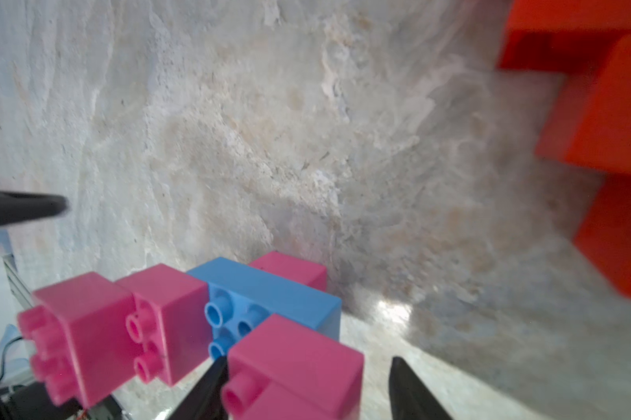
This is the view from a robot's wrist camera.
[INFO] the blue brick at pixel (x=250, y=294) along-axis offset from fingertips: 0.01 m
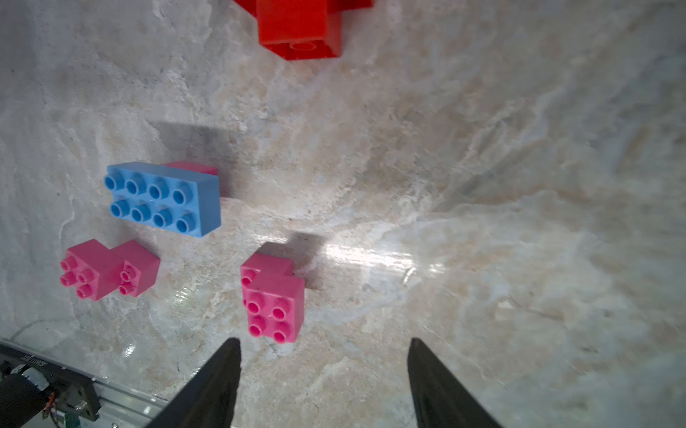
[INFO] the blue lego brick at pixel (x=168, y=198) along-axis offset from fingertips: 0.07 m
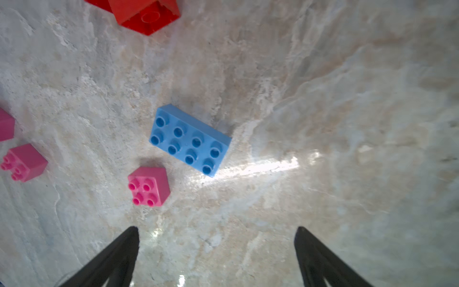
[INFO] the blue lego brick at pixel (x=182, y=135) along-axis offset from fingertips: 0.05 m
